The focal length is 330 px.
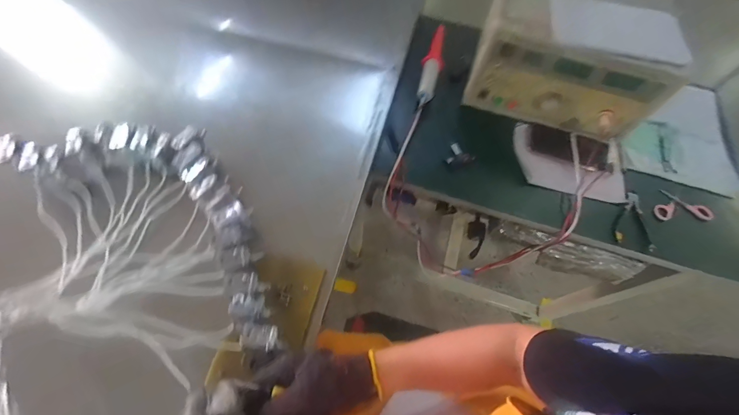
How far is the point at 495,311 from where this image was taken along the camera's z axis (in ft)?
4.071

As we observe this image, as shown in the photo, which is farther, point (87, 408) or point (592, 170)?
point (592, 170)

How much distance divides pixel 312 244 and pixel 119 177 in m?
0.413

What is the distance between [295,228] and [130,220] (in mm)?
359

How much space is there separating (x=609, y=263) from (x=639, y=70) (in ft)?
1.222

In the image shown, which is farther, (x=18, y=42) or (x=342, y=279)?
(x=18, y=42)

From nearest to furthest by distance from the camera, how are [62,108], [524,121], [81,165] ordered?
[81,165] → [524,121] → [62,108]

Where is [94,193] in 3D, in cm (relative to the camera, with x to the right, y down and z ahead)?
(-42.9, -2.3, 50.9)

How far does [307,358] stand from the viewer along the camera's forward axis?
1.177ft

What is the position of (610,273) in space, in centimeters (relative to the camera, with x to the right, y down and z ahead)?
(50.7, 13.8, 68.7)

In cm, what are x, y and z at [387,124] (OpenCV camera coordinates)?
(3.6, -16.5, 64.5)

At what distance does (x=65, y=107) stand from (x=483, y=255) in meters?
2.723

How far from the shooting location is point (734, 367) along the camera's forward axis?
0.190m

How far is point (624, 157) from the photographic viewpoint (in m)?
0.663

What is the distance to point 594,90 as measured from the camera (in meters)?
0.595

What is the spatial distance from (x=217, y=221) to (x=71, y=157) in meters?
0.262

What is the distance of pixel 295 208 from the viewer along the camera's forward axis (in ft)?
2.661

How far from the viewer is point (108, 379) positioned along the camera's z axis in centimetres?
49.5

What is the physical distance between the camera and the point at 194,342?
1.406 ft

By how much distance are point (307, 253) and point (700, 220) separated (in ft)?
2.698

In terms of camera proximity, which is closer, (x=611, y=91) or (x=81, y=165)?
(x=81, y=165)

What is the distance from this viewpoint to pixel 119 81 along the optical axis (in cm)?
218.4

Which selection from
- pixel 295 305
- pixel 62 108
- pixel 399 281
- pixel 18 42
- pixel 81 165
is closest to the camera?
pixel 295 305
